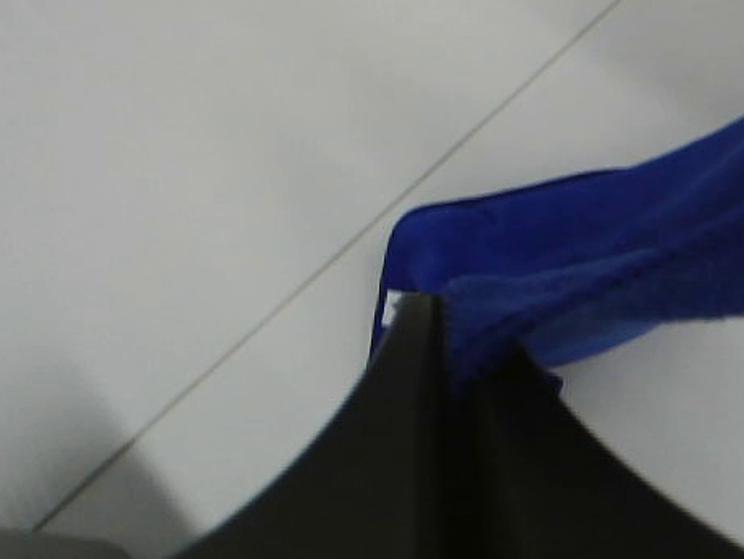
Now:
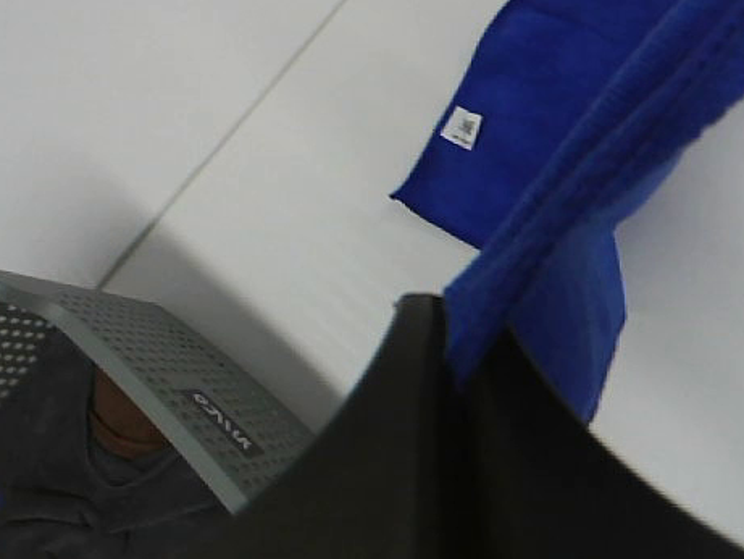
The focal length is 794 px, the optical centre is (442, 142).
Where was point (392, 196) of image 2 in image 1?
hidden
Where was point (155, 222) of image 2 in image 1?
[130, 444]
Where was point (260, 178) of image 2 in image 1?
[256, 417]
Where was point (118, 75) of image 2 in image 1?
[118, 270]
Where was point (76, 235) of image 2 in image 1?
[40, 450]
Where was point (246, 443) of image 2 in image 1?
out of view
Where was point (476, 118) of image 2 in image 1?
hidden
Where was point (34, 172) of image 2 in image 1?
[6, 366]
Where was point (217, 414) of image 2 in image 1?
out of view
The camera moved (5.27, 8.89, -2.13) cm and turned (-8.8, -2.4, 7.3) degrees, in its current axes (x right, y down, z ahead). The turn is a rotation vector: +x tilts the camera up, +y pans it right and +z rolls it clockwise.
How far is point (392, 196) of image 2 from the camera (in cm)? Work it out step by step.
In image 1: hidden, so can't triangulate
Depth by eye ≈ 56.6 cm
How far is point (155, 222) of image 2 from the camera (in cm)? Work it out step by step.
In image 1: (130, 444)
Lens distortion: small
Without the rotation = (130, 444) rotated by (8.8, 2.4, -7.3) degrees = (212, 340)
Shift in y = 340 − 222 = 118 px
Pixels from centre = 340 − 142 = 198 px
Depth = (focal length × move down − pixels from centre × move ahead) / shift = (794 × 8.89 − 198 × (-2.13)) / 118 = (7058.66 − (-421.74)) / 118 = 7480.4 / 118 = 63.4 cm
